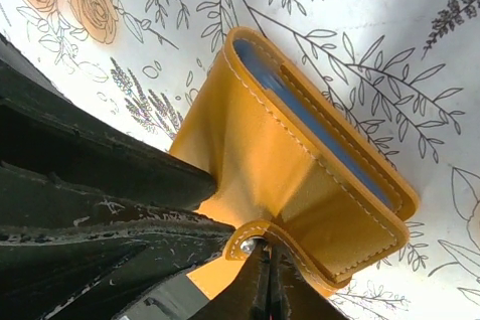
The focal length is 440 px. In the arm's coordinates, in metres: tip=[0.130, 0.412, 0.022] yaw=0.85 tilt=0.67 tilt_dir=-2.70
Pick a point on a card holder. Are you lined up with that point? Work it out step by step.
Card holder: pixel (312, 194)
Going straight down, the gripper lands at: (300, 226)
Gap right in the image ≈ 0.012 m
Gap up in the image ≈ 0.028 m
Image right, in the arm's axes = (cos(yaw), sin(yaw)) = (cos(0.85), sin(0.85)) = (0.660, 0.751)
Image up, in the arm's axes = (-sin(yaw), cos(yaw)) = (-0.751, 0.660)
Move = gap right × image right + gap up × image up = 0.012 × (0.660, 0.751) + 0.028 × (-0.751, 0.660) = (-0.013, 0.027) m
Target = tip + move = (0.130, 0.412) + (-0.013, 0.027) = (0.117, 0.439) m
Distance to move = √((-0.013)² + 0.027²) = 0.030 m
Lined up (within 0.02 m)? 0.030 ≥ 0.02, so no
